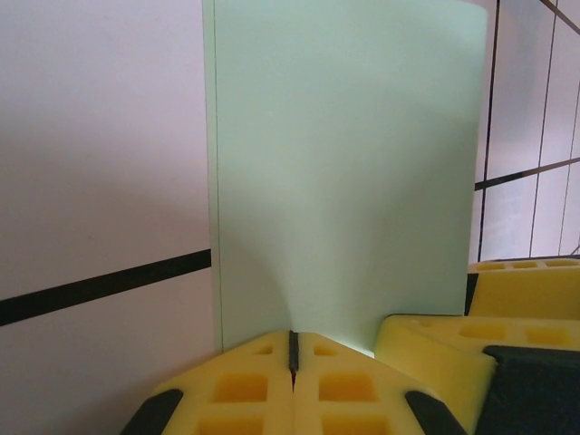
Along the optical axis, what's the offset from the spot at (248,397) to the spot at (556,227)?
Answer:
The extra depth of the spot at (556,227) over the spot at (248,397) is 9.3 inches.
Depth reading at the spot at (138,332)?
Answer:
The distance between the lens and the spot at (138,332) is 2.7 inches.
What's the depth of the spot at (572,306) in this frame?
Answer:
The spot at (572,306) appears at a camera distance of 4.7 inches.
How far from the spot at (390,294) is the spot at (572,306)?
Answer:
The spot at (572,306) and the spot at (390,294) sit about 2.5 inches from each other.
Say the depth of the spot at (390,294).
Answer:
The depth at the spot at (390,294) is 4.6 inches.
